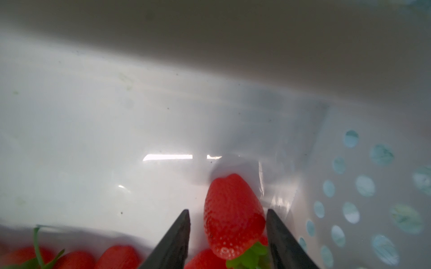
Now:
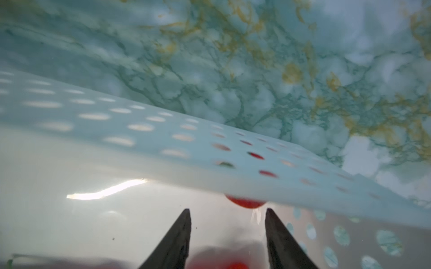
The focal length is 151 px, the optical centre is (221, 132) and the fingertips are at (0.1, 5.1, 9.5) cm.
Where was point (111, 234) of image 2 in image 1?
[119, 208]
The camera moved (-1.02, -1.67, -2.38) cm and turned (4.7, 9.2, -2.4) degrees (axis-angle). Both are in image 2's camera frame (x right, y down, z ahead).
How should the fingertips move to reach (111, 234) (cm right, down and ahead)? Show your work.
Match in image 1: (119, 208)
Lens distortion: small
Corrected for the turn = (119, 208) rotated by (-4.7, -9.2, 2.4) degrees = (68, 231)
Parallax in x = 68 − 111 = -43 px
Pixels from centre = 68 − 221 = -153 px
Depth = (focal length × move right − pixels from centre × move ahead) / parallax = (151 × (-1.02) − (-153) × (-2.38)) / (-43) = (-154.02 − 364.14) / (-43) = -518.16 / (-43) = 12.1 cm
Right of the camera ≈ -8.9 cm
Down from the camera ≈ 7.7 cm
Offset = (right, down, depth) − fingertips = (-8.9, 7.7, 12.1) − (0.1, 5.1, 9.5) = (-9.0, 2.6, 2.6) cm
If I closed now, would that point be between the fingertips? no
